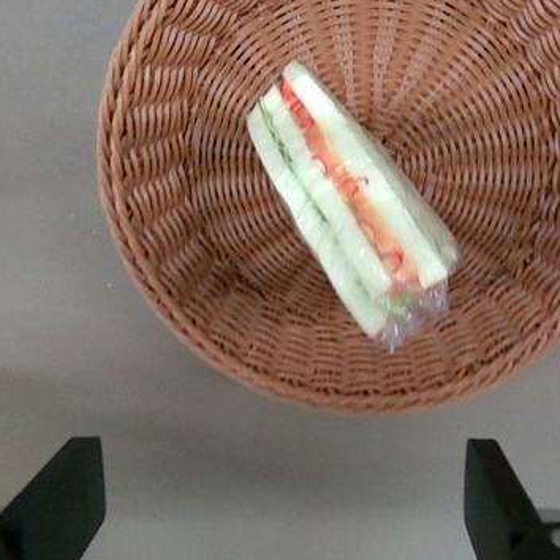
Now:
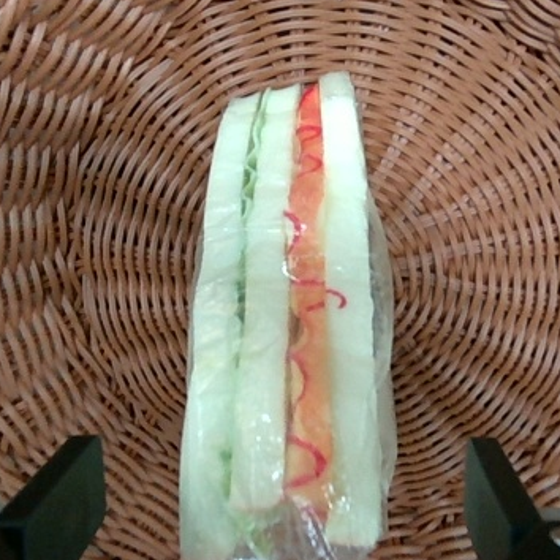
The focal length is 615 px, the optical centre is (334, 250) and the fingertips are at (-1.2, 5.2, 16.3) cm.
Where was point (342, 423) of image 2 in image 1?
[397, 233]
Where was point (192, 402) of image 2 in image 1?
[328, 271]
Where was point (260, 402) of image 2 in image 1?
[355, 249]
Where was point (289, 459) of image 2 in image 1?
[385, 265]
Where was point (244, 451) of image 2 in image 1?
[363, 273]
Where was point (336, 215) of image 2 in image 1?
[336, 141]
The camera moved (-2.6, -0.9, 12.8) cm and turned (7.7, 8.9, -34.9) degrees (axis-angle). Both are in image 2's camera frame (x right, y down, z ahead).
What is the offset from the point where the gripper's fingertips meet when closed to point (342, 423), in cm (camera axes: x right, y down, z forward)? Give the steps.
Same point in image 1: (397, 233)
Lens distortion: small
Without the rotation = (397, 233) rotated by (-7.7, -8.9, 34.9) degrees = (281, 322)
Shift in y = 322 − 423 = -101 px
Pixels from centre = 322 − 250 = 72 px
Depth = (focal length × move down − pixels from centre × move ahead) ÷ shift = (615 × (-0.9) − 72 × 12.8) ÷ (-101) = (-553.5 − 921.6) ÷ (-101) = -1475.1 ÷ (-101) = 14.6 cm
Right of the camera = (x − centre x) × depth ÷ focal length = (342 − 334) × 14.6 ÷ 615 = 0.2 cm
Down from the camera = (y − centre y) × depth ÷ focal length = (423 − 250) × 14.6 ÷ 615 = 4.1 cm
From the fingertips = (right, down, depth) − fingertips = (0.2, 4.1, 14.6) − (-1.2, 5.2, 16.3) = (1.4, -1.1, -1.7) cm
Would the fingertips close on that exact spot? maybe
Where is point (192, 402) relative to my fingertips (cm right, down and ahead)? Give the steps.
Same point in image 1: (328, 271)
Lens distortion: small
Without the rotation = (328, 271) rotated by (-7.7, -8.9, 34.9) degrees = (200, 314)
Shift in y = 314 − 402 = -88 px
Pixels from centre = 314 − 250 = 64 px
Depth = (focal length × move down − pixels from centre × move ahead) ÷ shift = (615 × (-0.9) − 64 × 12.8) ÷ (-88) = (-553.5 − 819.2) ÷ (-88) = -1372.7 ÷ (-88) = 15.6 cm
Right of the camera = (x − centre x) × depth ÷ focal length = (192 − 334) × 15.6 ÷ 615 = -3.6 cm
Down from the camera = (y − centre y) × depth ÷ focal length = (402 − 250) × 15.6 ÷ 615 = 3.9 cm
From the fingertips = (right, down, depth) − fingertips = (-3.6, 3.9, 15.6) − (-1.2, 5.2, 16.3) = (-2.4, -1.3, -0.7) cm
Would the fingertips close on that exact spot? maybe
